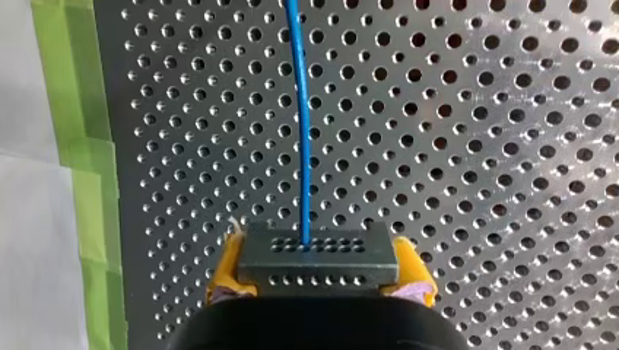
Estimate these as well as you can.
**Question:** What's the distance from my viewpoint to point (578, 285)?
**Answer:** about 0.282 m

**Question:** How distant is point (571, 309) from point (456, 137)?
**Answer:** about 0.139 m

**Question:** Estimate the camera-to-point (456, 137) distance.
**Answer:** about 0.269 m

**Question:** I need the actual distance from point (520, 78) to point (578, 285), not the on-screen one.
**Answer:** about 0.138 m

